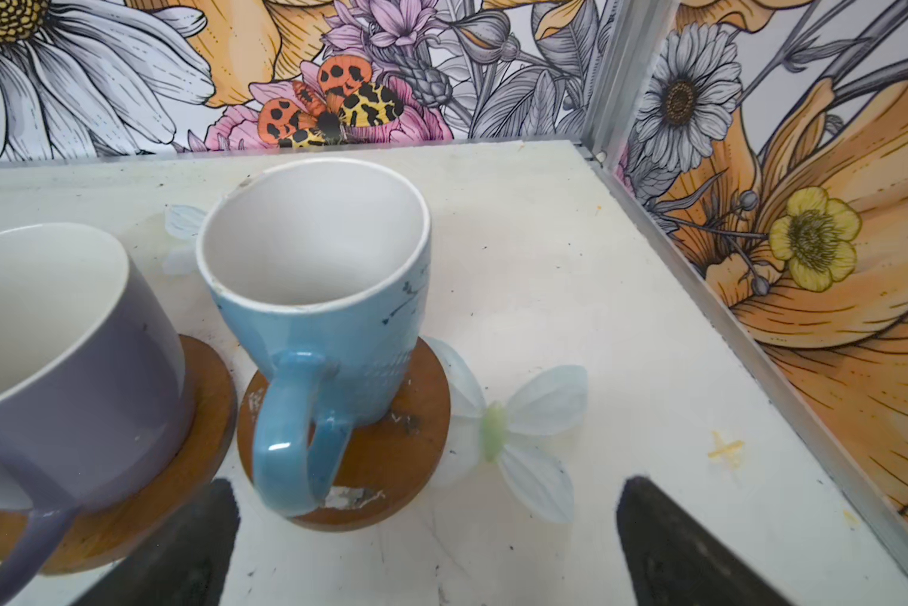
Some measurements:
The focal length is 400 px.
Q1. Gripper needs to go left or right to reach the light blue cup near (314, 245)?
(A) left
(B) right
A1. A

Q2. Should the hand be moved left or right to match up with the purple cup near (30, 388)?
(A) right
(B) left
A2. B

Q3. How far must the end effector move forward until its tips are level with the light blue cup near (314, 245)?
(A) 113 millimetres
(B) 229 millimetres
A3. A

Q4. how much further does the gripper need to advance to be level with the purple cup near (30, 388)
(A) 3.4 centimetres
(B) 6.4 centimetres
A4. A

